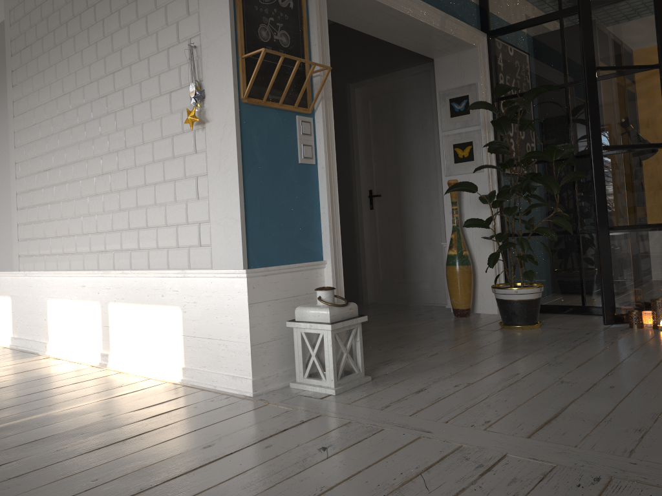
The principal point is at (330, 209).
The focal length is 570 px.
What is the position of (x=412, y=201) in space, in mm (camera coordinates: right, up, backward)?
(801, 70, -5650)

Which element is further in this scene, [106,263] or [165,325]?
[106,263]

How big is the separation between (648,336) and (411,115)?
9.80ft

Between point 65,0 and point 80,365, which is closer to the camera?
point 80,365

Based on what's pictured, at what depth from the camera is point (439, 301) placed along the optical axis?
5437 millimetres

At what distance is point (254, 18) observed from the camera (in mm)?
2877

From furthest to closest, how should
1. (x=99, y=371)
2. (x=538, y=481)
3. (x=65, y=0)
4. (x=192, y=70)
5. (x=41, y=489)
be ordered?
1. (x=65, y=0)
2. (x=99, y=371)
3. (x=192, y=70)
4. (x=41, y=489)
5. (x=538, y=481)

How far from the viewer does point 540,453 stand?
1819mm

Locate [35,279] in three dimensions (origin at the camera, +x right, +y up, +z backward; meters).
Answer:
(-2.20, -0.52, -4.25)

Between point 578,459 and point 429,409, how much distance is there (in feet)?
2.24

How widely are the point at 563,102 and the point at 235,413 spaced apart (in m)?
3.47

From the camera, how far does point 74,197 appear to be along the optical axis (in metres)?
3.80

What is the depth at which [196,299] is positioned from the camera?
2977 mm

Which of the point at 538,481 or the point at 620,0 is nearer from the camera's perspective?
the point at 538,481

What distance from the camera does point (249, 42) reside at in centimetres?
284

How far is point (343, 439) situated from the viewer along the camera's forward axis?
6.73ft

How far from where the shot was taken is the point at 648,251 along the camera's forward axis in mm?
3918

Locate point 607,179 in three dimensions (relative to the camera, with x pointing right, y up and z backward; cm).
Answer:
(189, 20, -392)

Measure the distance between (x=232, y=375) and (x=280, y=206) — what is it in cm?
87

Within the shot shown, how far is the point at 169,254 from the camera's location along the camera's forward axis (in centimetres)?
309

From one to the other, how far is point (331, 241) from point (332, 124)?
666 millimetres

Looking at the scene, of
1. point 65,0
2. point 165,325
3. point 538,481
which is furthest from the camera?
point 65,0

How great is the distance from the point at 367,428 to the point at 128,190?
2030 mm
